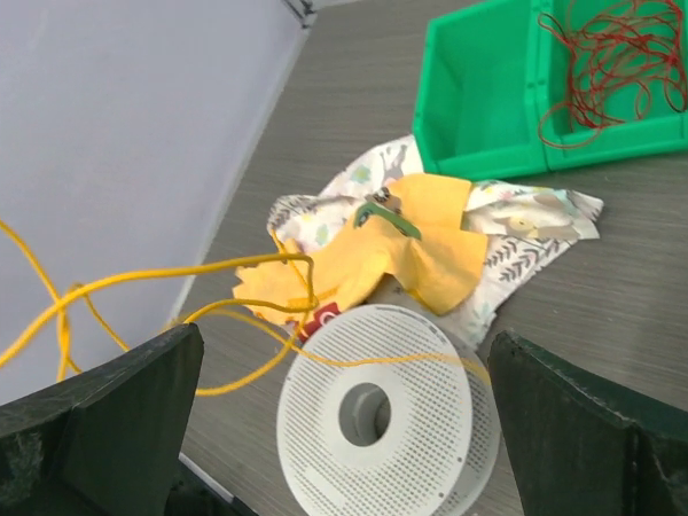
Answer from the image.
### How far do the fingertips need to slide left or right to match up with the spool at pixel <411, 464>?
4.9 cm to the right.

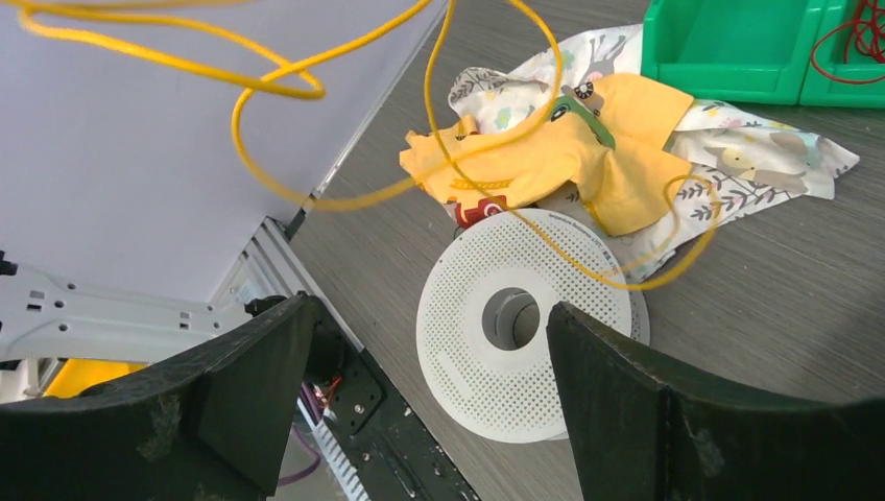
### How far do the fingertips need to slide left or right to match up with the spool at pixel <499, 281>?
5.9 cm to the right.

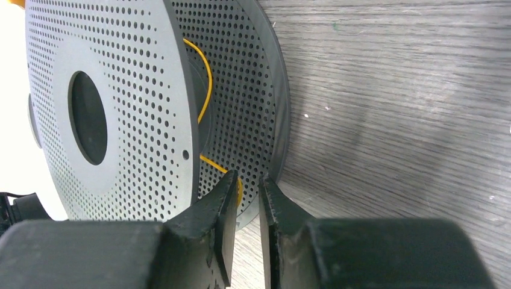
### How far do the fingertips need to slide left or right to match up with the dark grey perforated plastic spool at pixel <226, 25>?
1.2 cm to the left.

